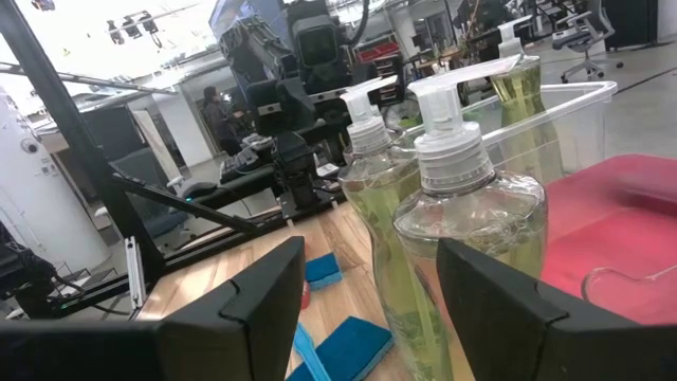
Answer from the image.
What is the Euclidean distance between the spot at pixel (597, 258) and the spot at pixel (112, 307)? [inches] Approx. 33.5 in.
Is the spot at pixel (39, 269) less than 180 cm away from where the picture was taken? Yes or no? Yes.
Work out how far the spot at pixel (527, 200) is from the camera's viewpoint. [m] Approx. 0.134 m.
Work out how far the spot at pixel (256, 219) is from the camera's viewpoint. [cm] Approx. 83.1 cm.
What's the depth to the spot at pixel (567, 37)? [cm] Approx. 371.5 cm.
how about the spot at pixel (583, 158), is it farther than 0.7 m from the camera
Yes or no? No.
